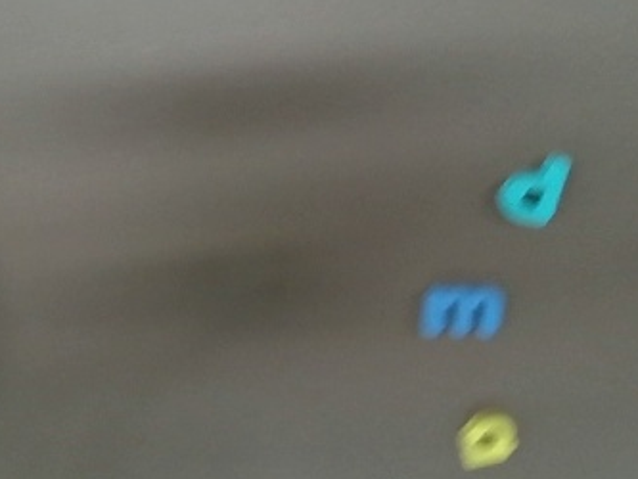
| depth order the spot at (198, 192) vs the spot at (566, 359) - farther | The spot at (566, 359). |
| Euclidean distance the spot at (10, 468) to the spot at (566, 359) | 11.8 in. |
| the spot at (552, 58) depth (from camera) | 13.8 in. |
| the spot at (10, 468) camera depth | 15.1 in. |
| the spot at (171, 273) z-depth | 14.2 in. |
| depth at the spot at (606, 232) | 15.1 in. |
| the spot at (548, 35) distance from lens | 13.7 in. |
